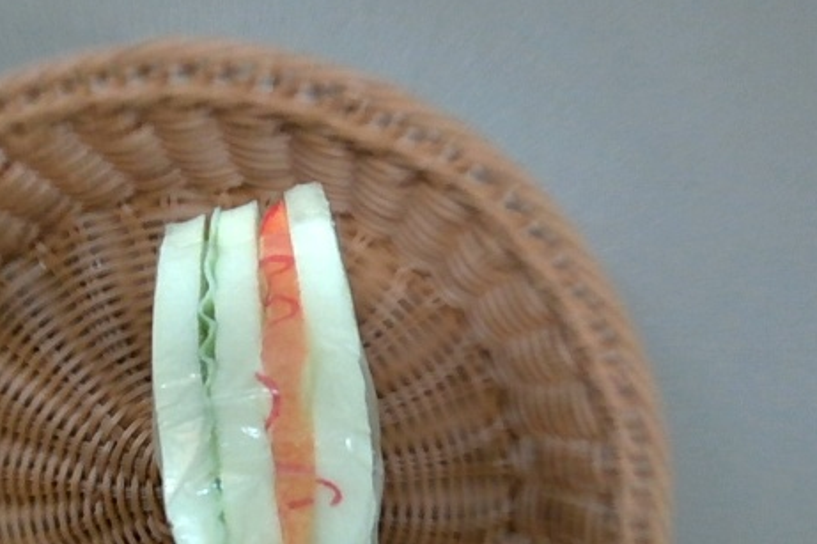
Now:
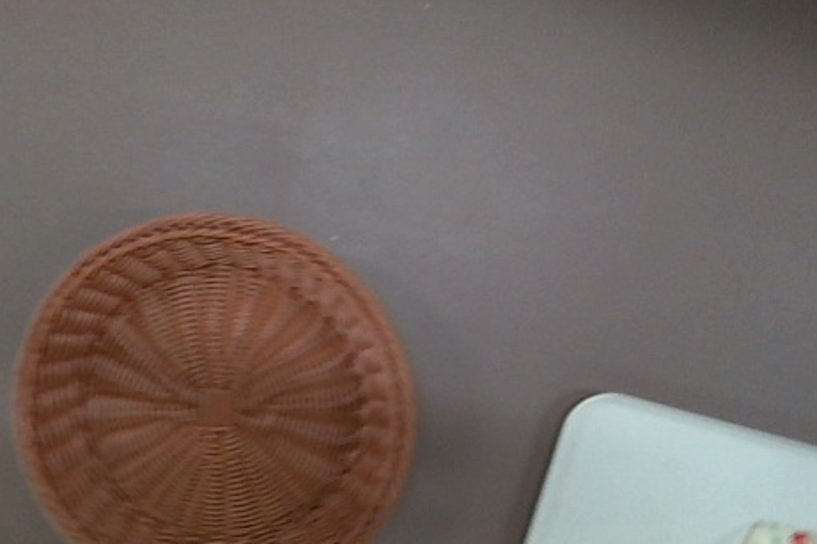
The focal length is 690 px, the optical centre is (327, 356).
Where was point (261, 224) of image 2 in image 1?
[407, 106]
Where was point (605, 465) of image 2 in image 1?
out of view
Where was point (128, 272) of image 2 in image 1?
[57, 166]
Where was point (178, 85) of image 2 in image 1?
out of view
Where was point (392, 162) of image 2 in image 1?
[676, 40]
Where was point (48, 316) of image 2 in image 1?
out of view
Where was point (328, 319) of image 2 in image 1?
[480, 351]
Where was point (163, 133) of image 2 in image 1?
out of view
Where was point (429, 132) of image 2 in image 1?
out of view
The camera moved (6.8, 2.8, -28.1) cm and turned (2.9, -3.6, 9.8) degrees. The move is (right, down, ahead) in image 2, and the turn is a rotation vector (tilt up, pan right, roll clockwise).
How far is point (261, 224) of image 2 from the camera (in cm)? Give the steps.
In image 1: (407, 106)
Lens distortion: small
Without the rotation = (407, 106) rotated by (-2.9, 3.6, -9.8) degrees = (409, 130)
Shift in x = 409 - 261 = 148 px
Pixels from centre = 409 - 327 = 82 px
Depth = (focal length * move right - pixels from centre * move ahead) / shift = (690 * 6.8 - 82 * (-28.1)) / 148 = (4692 - (-2304.2)) / 148 = 6996.2 / 148 = 47.3 cm
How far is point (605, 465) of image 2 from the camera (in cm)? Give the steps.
In image 1: out of view, so can't triangulate
Depth by eye ≈ 53.8 cm
